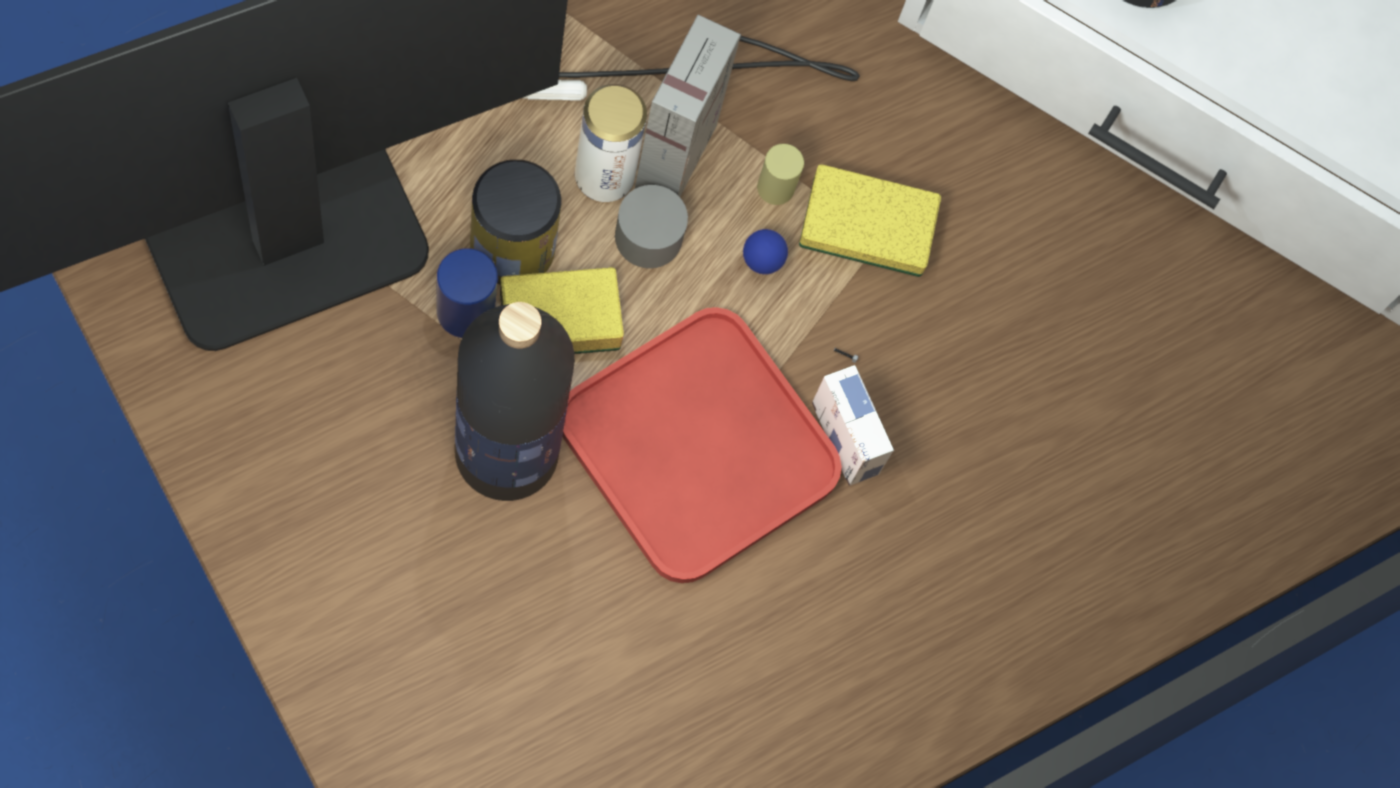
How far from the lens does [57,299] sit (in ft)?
8.720

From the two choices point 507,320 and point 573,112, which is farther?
point 573,112

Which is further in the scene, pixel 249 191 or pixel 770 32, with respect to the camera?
pixel 770 32

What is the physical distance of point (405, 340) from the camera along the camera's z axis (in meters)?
2.045

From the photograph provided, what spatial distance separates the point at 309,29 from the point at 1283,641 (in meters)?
0.830

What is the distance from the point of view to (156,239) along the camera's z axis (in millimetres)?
2038

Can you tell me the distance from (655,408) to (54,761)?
862 millimetres

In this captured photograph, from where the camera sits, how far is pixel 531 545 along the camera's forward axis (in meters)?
1.999

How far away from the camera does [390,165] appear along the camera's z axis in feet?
6.834

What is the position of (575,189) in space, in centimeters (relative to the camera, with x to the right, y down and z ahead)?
(-10.9, -18.0, 210.5)

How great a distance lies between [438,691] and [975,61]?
29.12 inches

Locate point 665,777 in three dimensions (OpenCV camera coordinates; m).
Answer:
(-0.028, 0.312, 1.948)

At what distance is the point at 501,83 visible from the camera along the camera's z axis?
198.2 centimetres

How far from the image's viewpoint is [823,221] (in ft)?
6.868

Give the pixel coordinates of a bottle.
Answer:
[512, 400]

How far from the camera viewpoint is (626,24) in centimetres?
216.5

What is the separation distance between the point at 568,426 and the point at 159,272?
1.215 feet
